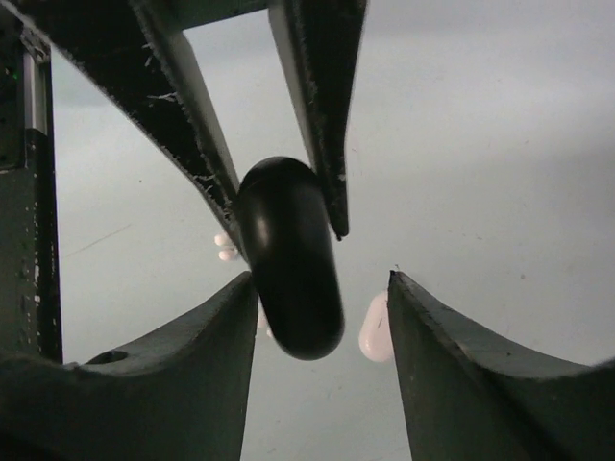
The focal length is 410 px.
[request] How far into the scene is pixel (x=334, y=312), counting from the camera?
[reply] 11.6 cm
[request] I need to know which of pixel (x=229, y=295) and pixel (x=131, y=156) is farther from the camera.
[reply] pixel (x=131, y=156)
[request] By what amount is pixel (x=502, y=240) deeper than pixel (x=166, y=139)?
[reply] 31.5 cm
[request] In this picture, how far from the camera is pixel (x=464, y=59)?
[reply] 45.2 cm
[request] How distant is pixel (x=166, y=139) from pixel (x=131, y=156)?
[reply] 36.8 cm
